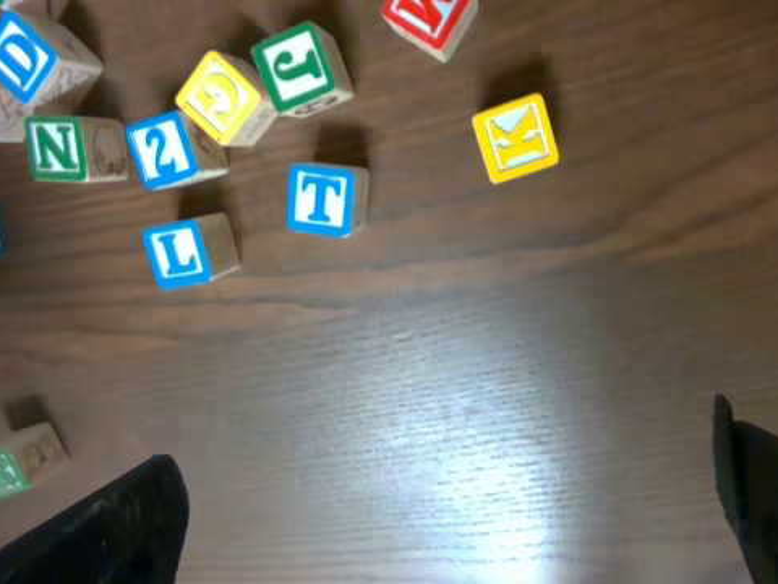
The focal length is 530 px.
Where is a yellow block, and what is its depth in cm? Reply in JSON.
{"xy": [219, 96], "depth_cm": 23.3}
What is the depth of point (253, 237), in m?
0.28
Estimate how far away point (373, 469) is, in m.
0.31
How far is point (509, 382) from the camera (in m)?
0.28
